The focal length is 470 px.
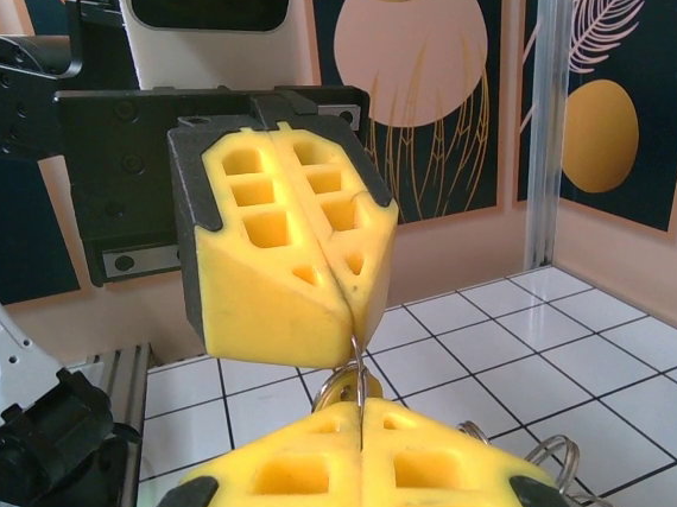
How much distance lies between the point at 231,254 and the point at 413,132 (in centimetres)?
71.1

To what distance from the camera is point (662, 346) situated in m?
0.600

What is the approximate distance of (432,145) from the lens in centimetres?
78.3

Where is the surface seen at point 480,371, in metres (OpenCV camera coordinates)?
(0.182, 0.150, 0.594)

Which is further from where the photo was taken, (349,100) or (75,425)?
(75,425)

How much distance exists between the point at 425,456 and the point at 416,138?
74.3 cm

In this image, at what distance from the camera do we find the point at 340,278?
0.100 meters

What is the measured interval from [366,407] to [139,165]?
0.328 feet

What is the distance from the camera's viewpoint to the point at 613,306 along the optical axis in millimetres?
699

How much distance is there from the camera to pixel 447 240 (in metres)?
0.847

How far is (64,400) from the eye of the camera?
0.396 meters

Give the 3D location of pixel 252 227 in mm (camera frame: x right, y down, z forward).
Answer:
(-20, -6, 107)

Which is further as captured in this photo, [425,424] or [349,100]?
[349,100]

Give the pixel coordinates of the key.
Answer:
[378,387]

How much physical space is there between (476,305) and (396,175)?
251mm

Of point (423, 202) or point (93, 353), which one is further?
point (423, 202)

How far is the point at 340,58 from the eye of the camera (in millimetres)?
693

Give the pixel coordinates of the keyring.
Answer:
[356, 356]

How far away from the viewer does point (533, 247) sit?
904mm
